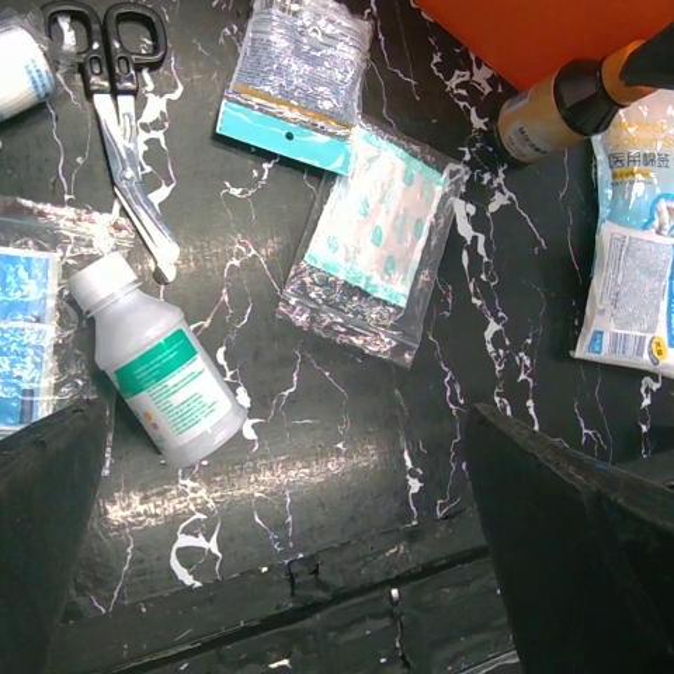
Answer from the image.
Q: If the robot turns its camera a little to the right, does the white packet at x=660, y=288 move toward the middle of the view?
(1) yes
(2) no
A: (1)
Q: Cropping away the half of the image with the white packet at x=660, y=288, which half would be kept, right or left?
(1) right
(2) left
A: (2)
